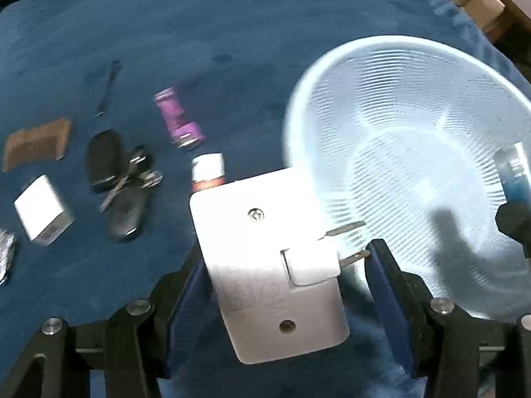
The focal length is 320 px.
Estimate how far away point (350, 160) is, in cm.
27.8
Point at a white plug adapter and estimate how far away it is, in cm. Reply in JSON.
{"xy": [270, 275], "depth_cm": 9.7}
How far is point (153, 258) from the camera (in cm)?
22.7
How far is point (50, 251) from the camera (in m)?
0.213
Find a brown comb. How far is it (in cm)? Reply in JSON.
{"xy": [35, 143], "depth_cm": 26.0}
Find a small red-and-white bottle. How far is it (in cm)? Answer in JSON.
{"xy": [207, 172], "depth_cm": 26.2}
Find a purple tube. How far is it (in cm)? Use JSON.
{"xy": [178, 117], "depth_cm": 28.8}
